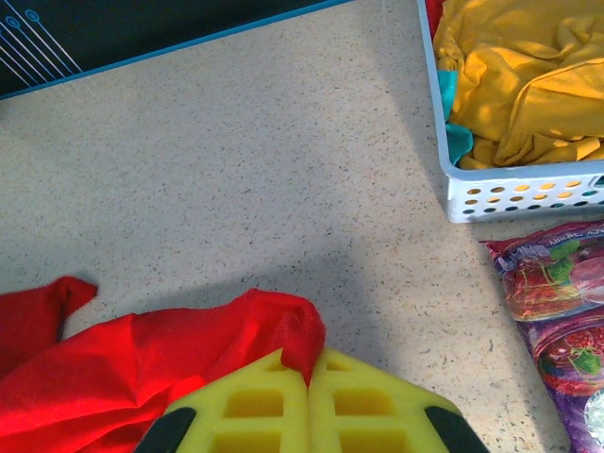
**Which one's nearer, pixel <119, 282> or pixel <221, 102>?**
pixel <119, 282>

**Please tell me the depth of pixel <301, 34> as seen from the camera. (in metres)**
0.481

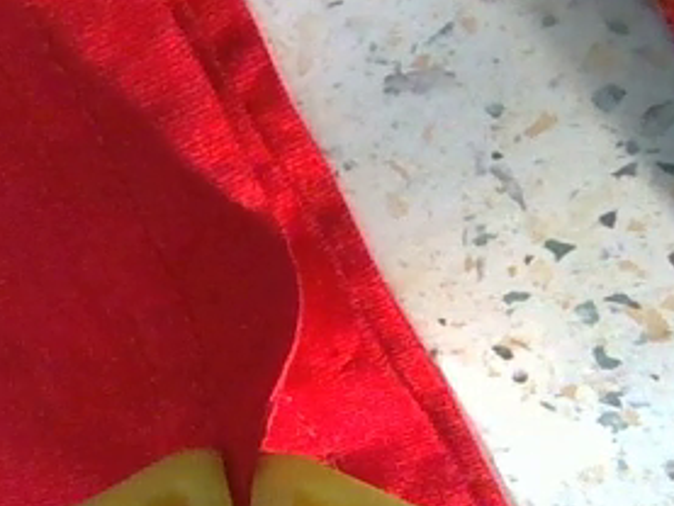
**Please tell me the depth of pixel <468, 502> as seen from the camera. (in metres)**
0.114

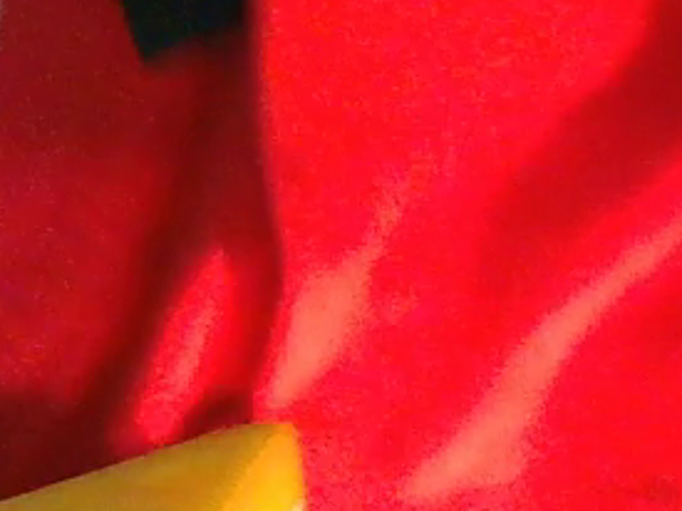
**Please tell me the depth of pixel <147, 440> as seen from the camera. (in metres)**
0.137

